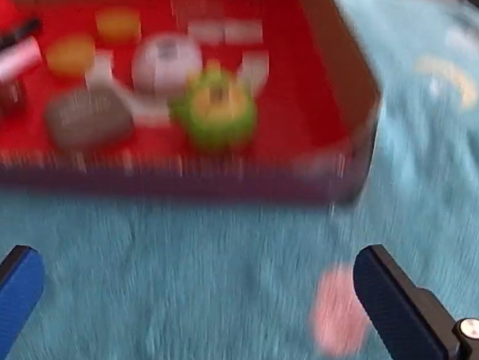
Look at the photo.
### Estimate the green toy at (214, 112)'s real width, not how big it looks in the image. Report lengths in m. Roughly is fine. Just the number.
0.04

